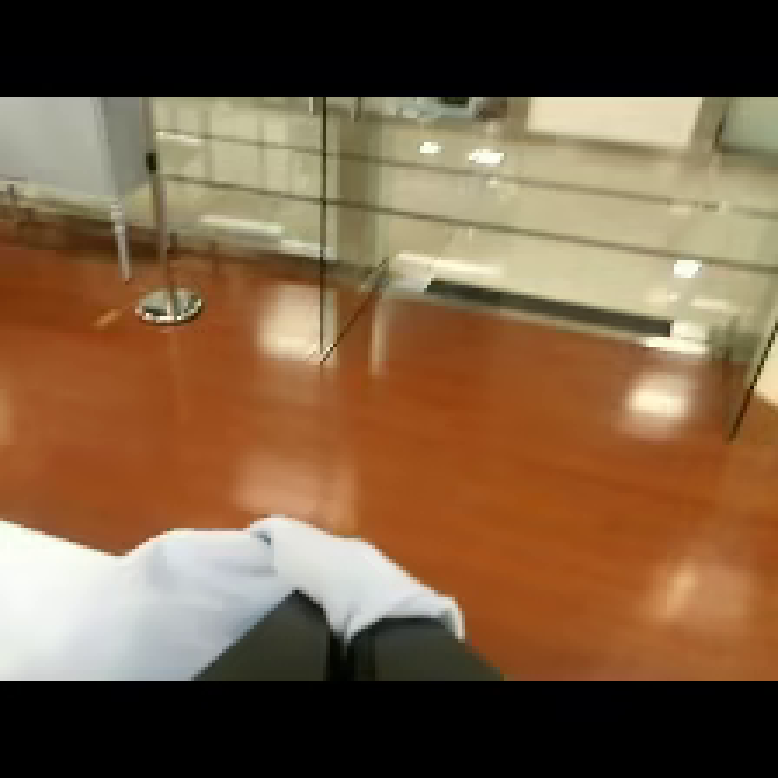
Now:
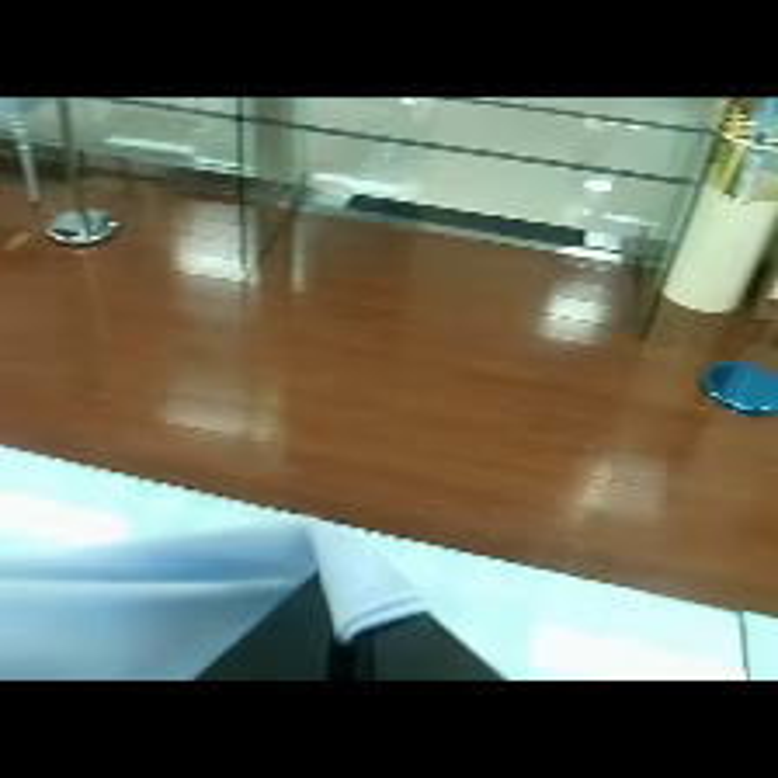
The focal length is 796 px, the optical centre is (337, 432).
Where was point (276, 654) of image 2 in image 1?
on the gripper
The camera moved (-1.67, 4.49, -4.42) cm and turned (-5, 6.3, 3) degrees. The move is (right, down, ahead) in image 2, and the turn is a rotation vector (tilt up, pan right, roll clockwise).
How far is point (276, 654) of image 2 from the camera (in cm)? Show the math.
Same point in image 1: it moves with the camera, so can't triangulate
Depth ≈ 13.9 cm
